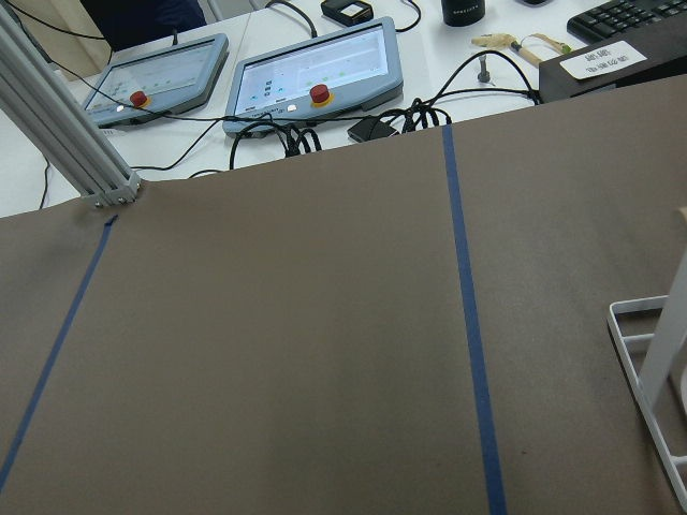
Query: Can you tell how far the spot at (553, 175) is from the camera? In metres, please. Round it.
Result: 0.45 metres
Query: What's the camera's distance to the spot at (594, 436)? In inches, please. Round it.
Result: 12 inches
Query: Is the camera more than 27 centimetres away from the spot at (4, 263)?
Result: Yep
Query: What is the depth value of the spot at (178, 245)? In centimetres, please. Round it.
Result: 53 centimetres
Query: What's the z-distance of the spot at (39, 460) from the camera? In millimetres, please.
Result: 412 millimetres
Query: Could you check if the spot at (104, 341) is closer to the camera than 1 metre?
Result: Yep
